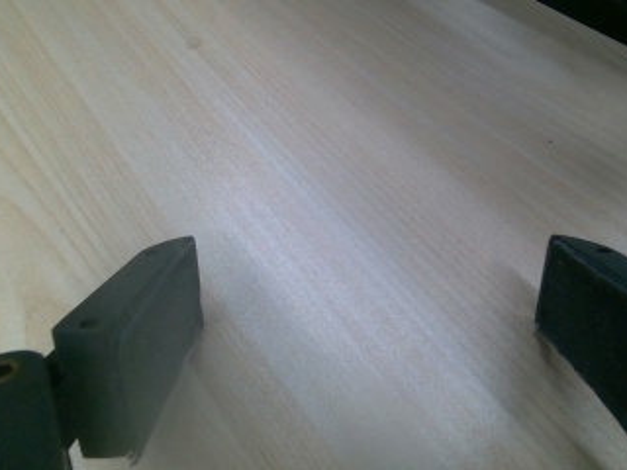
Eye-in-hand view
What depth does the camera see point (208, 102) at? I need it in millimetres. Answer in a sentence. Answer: Point (208, 102) sits 139 millimeters from the camera.
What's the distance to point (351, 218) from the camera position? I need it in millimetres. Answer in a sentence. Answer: Seen from the camera, point (351, 218) lies at a depth of 115 millimeters.
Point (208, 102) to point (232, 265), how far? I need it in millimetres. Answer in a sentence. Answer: In the real scene, point (208, 102) and point (232, 265) are separated by 59 millimeters, point to point.
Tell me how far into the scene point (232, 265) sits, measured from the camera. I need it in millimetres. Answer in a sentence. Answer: In this image, the depth of point (232, 265) is roughly 111 millimeters.
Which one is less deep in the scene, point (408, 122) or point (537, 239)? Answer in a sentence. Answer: Of the two, point (408, 122) and point (537, 239), the one nearest the camera is point (537, 239).
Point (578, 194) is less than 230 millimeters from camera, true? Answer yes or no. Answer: yes
